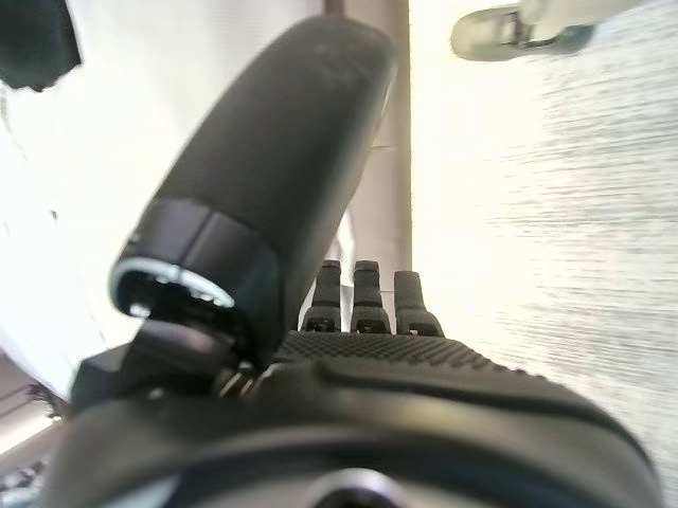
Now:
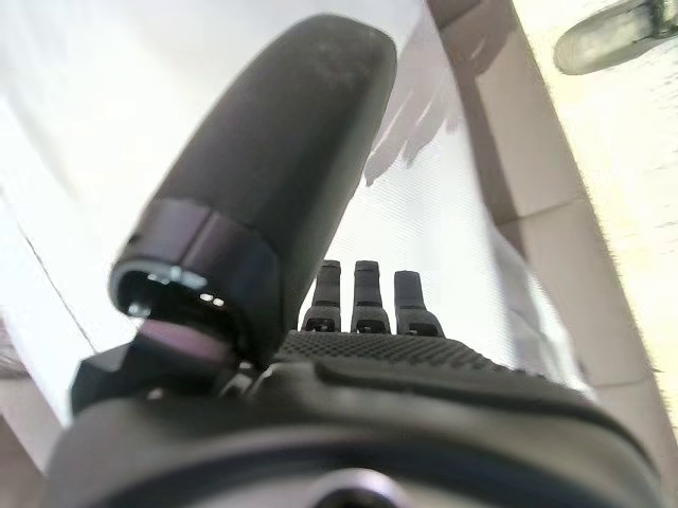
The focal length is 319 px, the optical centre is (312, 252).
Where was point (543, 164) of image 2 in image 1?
[384, 117]
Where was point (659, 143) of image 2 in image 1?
[496, 138]
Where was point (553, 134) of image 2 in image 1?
[398, 95]
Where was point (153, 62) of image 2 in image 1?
out of view
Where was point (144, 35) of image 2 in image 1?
out of view
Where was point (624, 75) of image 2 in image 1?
[491, 71]
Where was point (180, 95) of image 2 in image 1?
out of view
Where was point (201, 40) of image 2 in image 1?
out of view
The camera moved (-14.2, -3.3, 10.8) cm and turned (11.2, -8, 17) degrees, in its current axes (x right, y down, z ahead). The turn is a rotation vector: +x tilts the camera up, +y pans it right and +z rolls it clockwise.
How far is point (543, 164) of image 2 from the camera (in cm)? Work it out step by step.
Match in image 1: (384, 117)
Lens distortion: small
With the camera's turn undone = (384, 117) rotated by (-11.2, 8, -17) degrees = (393, 161)
Parallax in x = 393 − 543 = -150 px
Pixels from centre = 393 − 312 = 81 px
Depth = (focal length × move right − pixels from centre × move ahead) / parallax = (319 × (-14.2) − 81 × 10.8) / (-150) = (-4529.8 − 874.8) / (-150) = -5404.6 / (-150) = 36.0 cm
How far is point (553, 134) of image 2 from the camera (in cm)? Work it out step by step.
Match in image 1: (398, 95)
Lens distortion: small
With the camera's turn undone = (398, 95) rotated by (-11.2, 8, -17) degrees = (399, 138)
Parallax in x = 399 − 553 = -154 px
Pixels from centre = 399 − 312 = 87 px
Depth = (focal length × move right − pixels from centre × move ahead) / parallax = (319 × (-14.2) − 87 × 10.8) / (-154) = (-4529.8 − 939.6) / (-154) = -5469.4 / (-154) = 35.5 cm
